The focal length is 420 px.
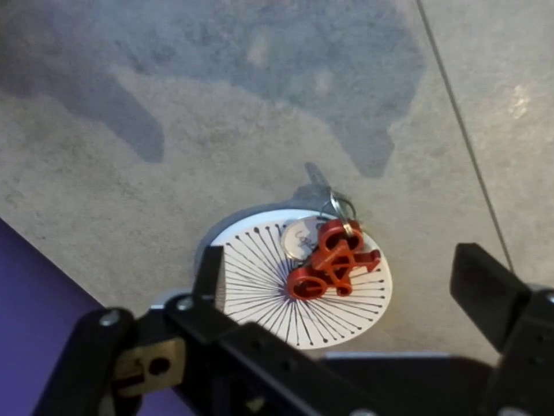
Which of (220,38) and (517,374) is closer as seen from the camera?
(517,374)

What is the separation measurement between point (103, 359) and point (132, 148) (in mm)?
119

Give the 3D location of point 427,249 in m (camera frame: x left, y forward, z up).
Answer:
(-0.076, 0.217, -0.021)

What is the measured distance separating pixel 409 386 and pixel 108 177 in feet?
0.537

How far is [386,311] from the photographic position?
0.246m

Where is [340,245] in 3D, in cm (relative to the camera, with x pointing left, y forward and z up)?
(-2.8, 19.3, -1.7)

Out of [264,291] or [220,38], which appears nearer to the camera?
[220,38]

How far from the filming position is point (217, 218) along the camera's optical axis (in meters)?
0.211

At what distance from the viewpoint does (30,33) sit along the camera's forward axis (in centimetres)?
16.2

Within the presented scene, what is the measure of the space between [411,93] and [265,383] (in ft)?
0.430

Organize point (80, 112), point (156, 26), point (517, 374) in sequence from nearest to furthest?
point (517, 374) → point (156, 26) → point (80, 112)

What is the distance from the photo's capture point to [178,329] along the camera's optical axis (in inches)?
4.21

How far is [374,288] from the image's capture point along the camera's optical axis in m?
0.224

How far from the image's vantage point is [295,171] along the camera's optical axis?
0.193m

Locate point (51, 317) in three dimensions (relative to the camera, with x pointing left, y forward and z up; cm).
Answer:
(13.7, 25.1, -6.7)

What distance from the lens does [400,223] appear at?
0.683 ft

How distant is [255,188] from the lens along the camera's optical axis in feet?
0.654

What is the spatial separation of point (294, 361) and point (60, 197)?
0.557 feet

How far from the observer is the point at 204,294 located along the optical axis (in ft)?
0.405

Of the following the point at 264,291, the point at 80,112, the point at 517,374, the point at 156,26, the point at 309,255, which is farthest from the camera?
the point at 264,291

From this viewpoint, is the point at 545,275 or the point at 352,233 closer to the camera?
the point at 352,233

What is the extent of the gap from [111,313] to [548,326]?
0.103 metres

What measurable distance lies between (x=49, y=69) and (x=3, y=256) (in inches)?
4.94
